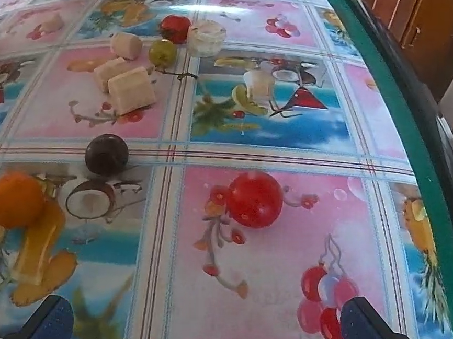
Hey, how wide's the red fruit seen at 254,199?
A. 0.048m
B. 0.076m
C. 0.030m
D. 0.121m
C
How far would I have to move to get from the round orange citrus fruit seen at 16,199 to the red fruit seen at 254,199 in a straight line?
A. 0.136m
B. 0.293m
A
